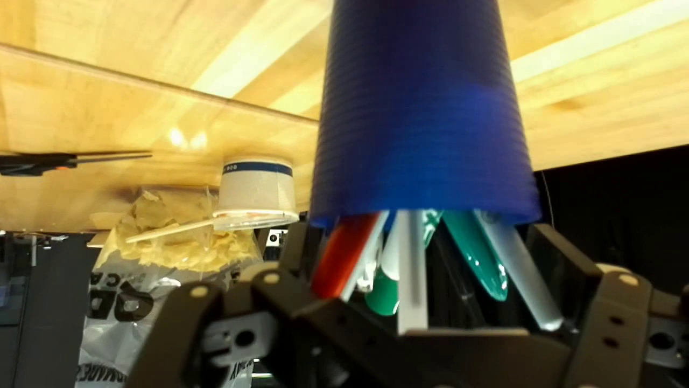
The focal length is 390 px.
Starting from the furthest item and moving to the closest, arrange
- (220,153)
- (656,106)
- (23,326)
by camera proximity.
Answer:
(23,326) > (220,153) > (656,106)

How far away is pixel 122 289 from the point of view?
0.570 metres

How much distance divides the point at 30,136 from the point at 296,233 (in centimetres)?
34.3

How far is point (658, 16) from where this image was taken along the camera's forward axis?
180mm

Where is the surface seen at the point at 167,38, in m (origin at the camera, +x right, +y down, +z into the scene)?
(-0.089, -0.078, 0.199)

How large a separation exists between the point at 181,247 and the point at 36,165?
0.654 ft

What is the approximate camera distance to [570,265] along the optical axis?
12.9cm

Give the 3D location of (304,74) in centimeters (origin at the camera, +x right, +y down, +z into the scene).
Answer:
(-2.4, -7.2, 23.8)

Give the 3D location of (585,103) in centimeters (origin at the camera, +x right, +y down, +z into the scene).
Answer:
(17.0, -6.4, 28.0)

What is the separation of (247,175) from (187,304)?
332mm

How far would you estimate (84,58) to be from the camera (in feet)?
0.719

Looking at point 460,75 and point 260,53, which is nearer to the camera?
point 460,75

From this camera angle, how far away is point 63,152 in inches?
15.92

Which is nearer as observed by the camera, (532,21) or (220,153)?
(532,21)

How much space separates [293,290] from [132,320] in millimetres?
538

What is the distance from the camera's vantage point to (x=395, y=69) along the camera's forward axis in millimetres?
120

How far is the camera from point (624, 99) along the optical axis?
273 millimetres

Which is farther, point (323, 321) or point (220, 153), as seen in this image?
point (220, 153)

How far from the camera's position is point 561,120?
315mm

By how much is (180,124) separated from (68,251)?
6374 mm

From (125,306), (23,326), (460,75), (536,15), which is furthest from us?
(23,326)

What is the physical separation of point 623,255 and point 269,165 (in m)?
0.604

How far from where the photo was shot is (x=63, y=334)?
16.551ft
